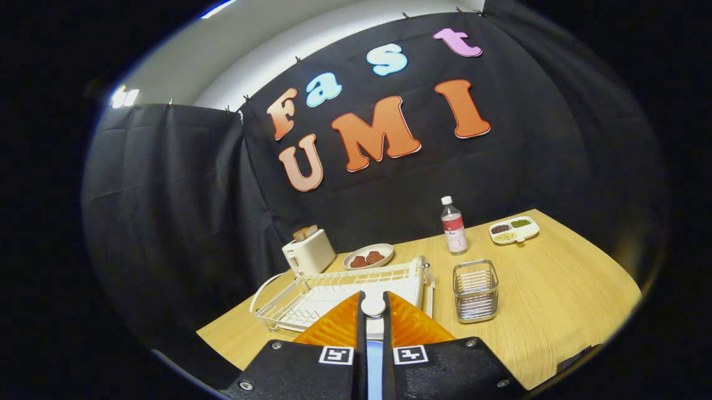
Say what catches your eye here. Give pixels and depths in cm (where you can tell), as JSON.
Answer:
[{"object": "white toaster", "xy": [308, 252], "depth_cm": 67.5}, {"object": "table", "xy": [564, 301]}, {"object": "white wire dish rack", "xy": [317, 292]}, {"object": "spoon", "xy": [373, 305]}, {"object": "metal wire basket", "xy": [475, 291]}, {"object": "water bottle", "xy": [453, 226]}]

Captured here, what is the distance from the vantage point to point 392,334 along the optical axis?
78mm

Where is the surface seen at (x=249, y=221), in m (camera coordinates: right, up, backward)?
(-0.625, -0.137, -1.058)

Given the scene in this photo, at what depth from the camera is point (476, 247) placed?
503mm

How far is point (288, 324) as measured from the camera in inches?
12.45

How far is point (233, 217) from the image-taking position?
98.7 cm

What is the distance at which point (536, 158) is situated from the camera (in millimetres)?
543

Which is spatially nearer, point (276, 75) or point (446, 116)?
point (446, 116)

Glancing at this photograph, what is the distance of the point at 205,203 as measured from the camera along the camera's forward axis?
0.87 m

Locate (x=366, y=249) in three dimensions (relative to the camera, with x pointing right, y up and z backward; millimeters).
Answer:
(40, -224, -776)

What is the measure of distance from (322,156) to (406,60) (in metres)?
0.67

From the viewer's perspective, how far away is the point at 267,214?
3.689 feet

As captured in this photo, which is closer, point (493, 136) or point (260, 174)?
point (493, 136)

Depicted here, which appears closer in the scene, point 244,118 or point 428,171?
point 428,171

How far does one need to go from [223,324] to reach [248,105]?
1.43 metres

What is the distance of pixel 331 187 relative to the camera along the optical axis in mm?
945

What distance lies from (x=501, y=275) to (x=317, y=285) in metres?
0.52

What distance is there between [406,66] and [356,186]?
679 mm
